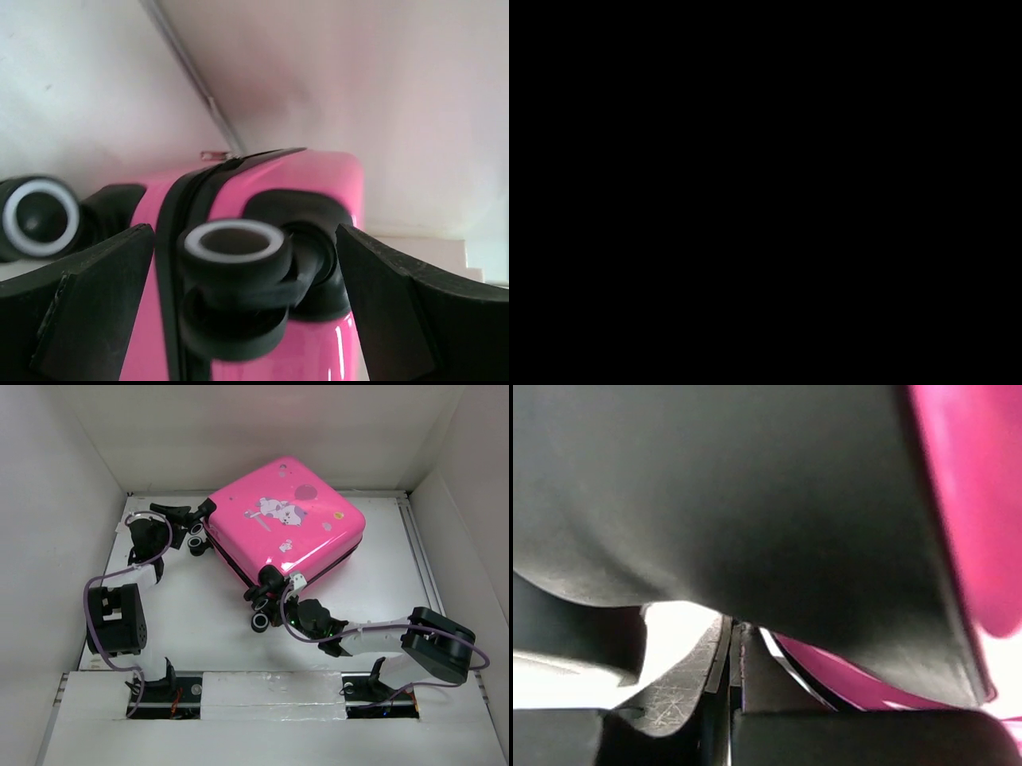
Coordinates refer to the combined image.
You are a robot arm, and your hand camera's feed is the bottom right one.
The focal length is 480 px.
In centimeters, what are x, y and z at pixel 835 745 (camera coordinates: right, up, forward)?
(0.5, -1.1, 3.3)

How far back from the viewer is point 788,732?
33 millimetres

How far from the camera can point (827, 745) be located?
0.107 feet

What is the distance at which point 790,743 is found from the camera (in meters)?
0.03

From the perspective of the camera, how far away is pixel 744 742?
3.3 cm

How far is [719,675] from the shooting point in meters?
0.10

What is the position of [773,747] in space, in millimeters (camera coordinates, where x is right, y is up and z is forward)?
(0, -11, 32)

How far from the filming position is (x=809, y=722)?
0.03m

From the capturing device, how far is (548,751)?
0.03m

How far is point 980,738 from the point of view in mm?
34

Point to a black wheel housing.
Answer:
(678, 448)
